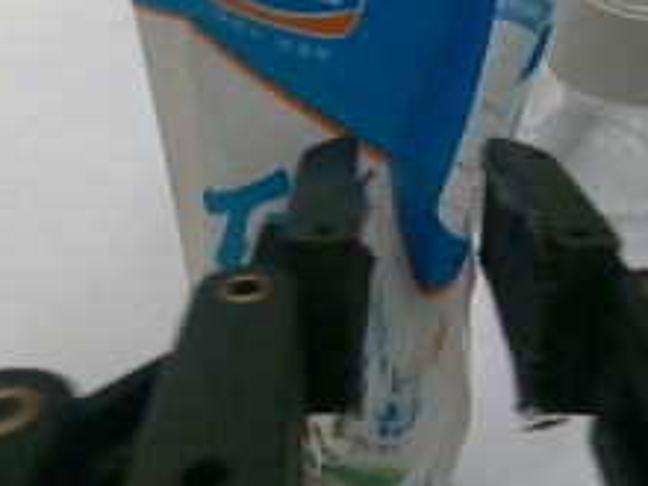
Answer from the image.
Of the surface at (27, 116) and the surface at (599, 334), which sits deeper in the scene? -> the surface at (27, 116)
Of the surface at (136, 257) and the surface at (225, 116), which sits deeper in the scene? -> the surface at (136, 257)
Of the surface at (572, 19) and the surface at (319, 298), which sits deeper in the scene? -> the surface at (572, 19)
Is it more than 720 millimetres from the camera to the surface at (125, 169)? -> no
